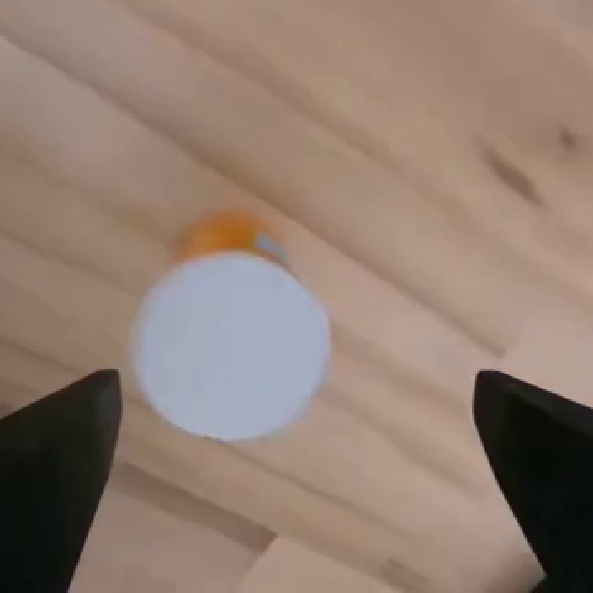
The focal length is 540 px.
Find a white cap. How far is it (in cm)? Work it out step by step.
Position in the image: (232, 325)
Edges: (133, 346), (330, 346)
Size in pixels = 330 - 133 = 197 px
Actual size ≈ 4.5 cm
Depth = focal length * actual size / size in pixels = 540 * 4.5 / 197 = 12.3 cm
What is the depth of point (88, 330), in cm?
18.8
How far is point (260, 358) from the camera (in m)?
0.122
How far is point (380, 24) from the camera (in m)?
0.156
